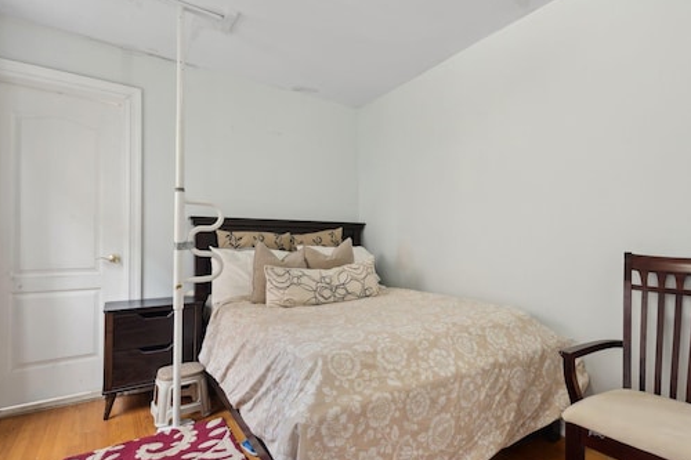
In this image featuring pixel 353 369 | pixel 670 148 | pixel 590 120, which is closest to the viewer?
pixel 353 369

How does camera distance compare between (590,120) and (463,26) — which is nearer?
(590,120)

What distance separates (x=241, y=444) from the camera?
1891 mm

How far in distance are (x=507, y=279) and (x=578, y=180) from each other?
72 cm

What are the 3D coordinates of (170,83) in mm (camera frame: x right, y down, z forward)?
(-1319, -1100, 2928)

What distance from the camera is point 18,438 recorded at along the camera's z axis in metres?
2.02

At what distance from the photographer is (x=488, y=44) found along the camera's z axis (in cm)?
250

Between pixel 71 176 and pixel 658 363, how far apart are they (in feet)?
11.5

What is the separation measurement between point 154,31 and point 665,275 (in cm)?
325

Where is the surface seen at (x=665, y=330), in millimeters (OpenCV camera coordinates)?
(1505, 476, 1582)

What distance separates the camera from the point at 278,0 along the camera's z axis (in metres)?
2.20

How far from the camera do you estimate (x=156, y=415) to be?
2.13 meters

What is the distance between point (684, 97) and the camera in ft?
5.20

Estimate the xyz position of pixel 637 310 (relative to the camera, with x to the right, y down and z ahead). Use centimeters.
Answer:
(144, 40, 167)

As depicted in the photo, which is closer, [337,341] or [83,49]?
[337,341]

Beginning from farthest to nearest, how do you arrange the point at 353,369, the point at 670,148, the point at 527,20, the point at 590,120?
the point at 527,20 → the point at 590,120 → the point at 670,148 → the point at 353,369

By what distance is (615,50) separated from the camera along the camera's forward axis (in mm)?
1837

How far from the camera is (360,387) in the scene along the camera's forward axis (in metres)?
1.21

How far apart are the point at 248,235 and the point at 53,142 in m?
1.36

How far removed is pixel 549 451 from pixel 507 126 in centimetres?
192

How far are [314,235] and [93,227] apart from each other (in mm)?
1557

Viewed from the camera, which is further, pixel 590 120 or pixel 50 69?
pixel 50 69

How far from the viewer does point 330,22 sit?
94.3 inches
